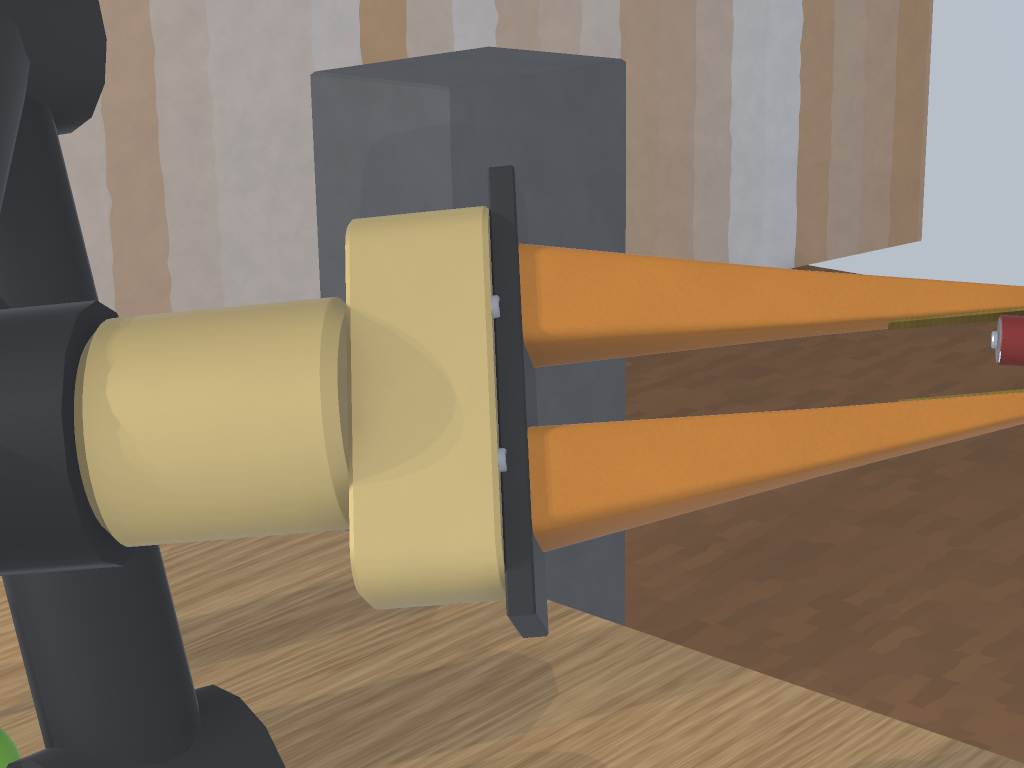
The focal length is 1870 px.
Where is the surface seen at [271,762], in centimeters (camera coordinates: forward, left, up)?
(70.8, 9.1, -14.3)

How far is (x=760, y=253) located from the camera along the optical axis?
5.49m

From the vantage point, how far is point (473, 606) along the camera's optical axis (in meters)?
1.17

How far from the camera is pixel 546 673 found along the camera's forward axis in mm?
1075

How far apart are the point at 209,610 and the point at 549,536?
81.4cm

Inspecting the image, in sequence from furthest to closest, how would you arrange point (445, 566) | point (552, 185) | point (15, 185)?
point (552, 185) > point (15, 185) > point (445, 566)

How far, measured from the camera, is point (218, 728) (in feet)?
2.32

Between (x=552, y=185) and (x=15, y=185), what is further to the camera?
(x=552, y=185)

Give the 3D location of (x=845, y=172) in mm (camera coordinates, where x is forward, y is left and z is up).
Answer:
(5636, -1004, 637)

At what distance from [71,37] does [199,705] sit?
0.835 ft

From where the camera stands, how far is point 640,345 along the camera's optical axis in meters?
0.40

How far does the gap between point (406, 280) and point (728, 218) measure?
198.67 inches

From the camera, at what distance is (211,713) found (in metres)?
0.71

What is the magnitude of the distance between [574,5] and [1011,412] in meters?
4.60

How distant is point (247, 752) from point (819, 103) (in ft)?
16.39

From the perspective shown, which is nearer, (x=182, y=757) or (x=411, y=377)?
(x=411, y=377)

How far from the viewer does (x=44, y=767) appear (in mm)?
671

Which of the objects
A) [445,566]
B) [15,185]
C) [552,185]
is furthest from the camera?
[552,185]

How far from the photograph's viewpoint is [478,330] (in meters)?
0.39

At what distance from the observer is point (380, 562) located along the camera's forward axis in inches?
14.94

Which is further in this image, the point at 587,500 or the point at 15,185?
the point at 15,185

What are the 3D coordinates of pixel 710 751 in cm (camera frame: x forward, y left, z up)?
(98.3, -10.4, -19.3)

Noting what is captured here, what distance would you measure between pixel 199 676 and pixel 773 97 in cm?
451.5
